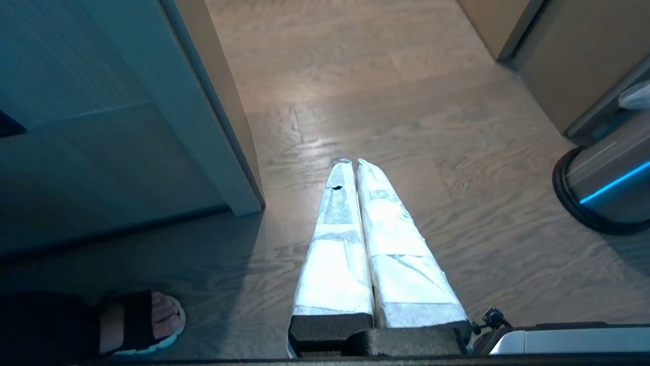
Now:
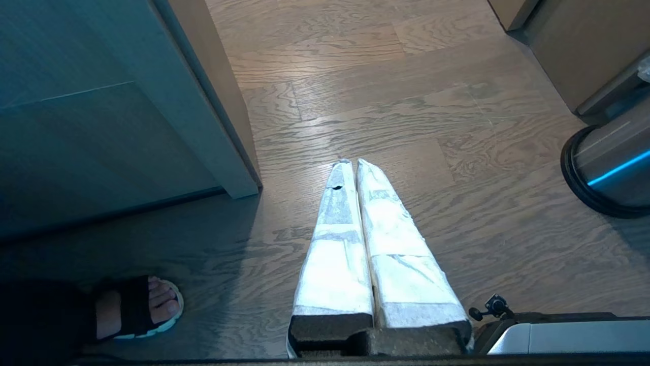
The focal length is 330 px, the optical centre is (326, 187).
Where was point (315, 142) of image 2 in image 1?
[316, 162]
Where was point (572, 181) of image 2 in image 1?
[565, 199]
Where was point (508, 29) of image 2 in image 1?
[497, 58]
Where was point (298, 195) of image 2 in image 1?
[299, 213]
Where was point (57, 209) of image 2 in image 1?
[67, 224]
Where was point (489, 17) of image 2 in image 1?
[480, 47]
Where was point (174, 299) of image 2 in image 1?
[177, 314]
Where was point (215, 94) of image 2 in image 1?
[224, 113]
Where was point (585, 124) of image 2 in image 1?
[574, 145]
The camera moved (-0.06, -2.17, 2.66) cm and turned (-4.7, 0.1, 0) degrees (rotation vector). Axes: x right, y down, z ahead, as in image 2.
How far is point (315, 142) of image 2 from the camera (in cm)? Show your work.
Same point in image 1: (316, 162)
Lens distortion: small
Without the rotation = (316, 162) rotated by (4.7, -0.1, 0) degrees = (315, 135)
Shift in y = 135 - 142 = -7 px, too small to triangulate
Depth ≈ 82.1 cm
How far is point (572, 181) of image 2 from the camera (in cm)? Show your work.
Same point in image 1: (565, 199)
Lens distortion: small
Without the rotation = (565, 199) rotated by (4.7, -0.1, 0) degrees = (564, 172)
Shift in y = 172 - 181 = -9 px, too small to triangulate
Depth ≈ 74.7 cm
